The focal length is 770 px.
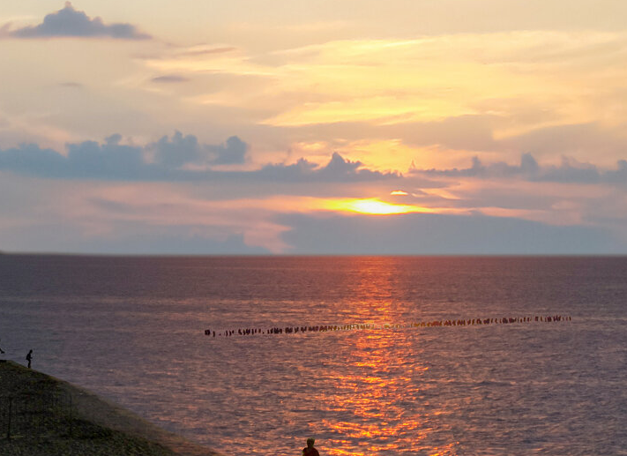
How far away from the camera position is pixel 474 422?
42.3 metres

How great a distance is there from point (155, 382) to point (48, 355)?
57.9 feet

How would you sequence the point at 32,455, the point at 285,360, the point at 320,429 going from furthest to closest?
the point at 285,360
the point at 320,429
the point at 32,455

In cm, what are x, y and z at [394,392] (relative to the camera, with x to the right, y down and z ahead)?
(548, 1117, 5231)

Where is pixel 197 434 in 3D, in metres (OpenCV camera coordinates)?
(-5.56, 9.96, 36.43)

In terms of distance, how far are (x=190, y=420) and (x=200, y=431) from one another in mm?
3187

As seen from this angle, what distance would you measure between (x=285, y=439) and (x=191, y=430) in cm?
486

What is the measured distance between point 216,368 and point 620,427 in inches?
1219

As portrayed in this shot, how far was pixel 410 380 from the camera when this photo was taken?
57.9 m

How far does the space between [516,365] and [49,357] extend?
40511mm

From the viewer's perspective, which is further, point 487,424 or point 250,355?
point 250,355

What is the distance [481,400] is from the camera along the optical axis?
1943 inches

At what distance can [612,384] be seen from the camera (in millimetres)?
57742

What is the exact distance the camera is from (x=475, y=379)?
5868cm

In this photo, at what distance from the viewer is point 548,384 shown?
187 feet

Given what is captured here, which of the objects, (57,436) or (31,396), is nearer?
(57,436)

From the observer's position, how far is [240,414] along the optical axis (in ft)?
138

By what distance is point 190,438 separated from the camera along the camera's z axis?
35.3 meters

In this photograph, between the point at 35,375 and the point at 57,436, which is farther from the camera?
the point at 35,375

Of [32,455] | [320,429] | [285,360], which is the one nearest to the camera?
[32,455]

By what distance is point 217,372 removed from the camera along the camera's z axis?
5882 cm

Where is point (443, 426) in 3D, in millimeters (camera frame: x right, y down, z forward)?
(6852, 10560, 41018)

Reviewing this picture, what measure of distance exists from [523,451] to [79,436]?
65.4 feet
